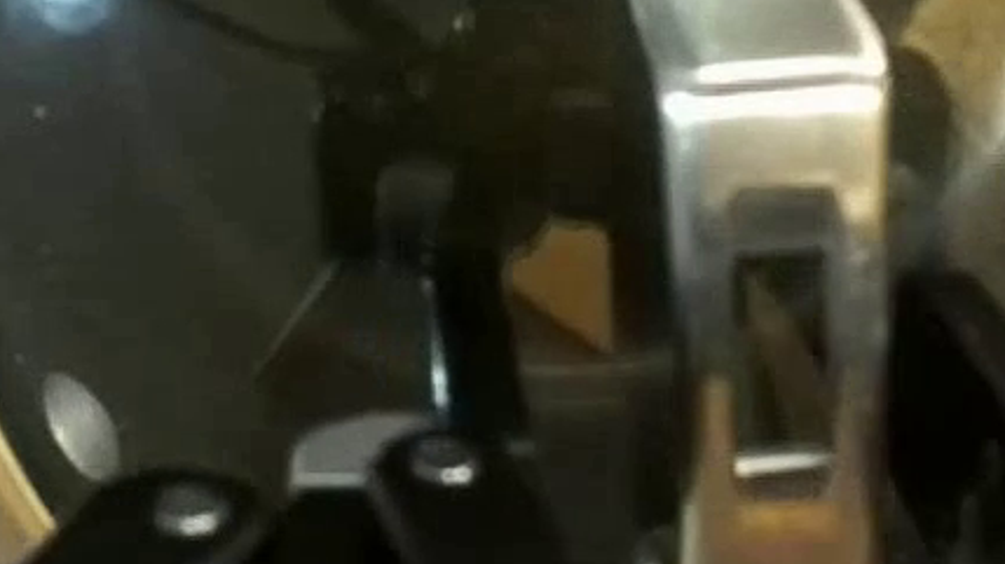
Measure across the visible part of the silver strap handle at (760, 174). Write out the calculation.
Actual size ≈ 1.9 cm
Edges: (661, 186), (887, 160)
Size in pixels = √((887 − 661)² + (186 − 160)²) = 227 px
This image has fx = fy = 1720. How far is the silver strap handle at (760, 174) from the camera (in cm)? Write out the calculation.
Depth = focal length × actual size / size in pixels = 1720 × 1.9 / 227 = 14.4 cm
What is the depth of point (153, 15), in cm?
18.3
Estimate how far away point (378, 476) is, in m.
0.127
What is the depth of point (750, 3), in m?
0.147
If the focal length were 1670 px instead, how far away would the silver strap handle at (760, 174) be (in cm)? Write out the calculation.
Depth = focal length × actual size / size in pixels = 1670 × 1.9 / 227 = 14.0 cm
